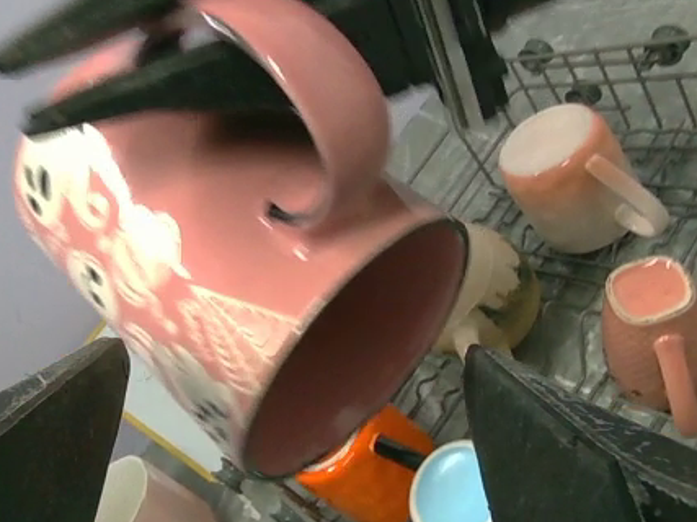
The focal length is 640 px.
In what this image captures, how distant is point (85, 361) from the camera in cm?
11.9

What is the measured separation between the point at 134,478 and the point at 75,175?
17.02 inches

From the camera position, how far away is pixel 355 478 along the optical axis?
421 millimetres

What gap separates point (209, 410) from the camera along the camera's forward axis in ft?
0.480

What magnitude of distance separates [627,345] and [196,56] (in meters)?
0.329

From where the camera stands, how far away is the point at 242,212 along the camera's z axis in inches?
5.58

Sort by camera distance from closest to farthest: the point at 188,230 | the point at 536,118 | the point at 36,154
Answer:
1. the point at 188,230
2. the point at 36,154
3. the point at 536,118

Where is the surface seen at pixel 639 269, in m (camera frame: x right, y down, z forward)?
(0.167, 0.005, 0.380)

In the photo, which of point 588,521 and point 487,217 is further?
point 487,217

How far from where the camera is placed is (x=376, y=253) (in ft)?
0.446

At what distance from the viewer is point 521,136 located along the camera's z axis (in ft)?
1.701

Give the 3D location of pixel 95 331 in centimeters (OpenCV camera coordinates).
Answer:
(-26.1, 7.3, 64.1)

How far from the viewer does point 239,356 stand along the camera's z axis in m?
0.133

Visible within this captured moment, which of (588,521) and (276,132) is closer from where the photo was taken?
(588,521)

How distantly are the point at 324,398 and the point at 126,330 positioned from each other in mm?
69

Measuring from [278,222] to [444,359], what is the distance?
43.0 centimetres

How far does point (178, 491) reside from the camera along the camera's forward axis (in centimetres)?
51.8
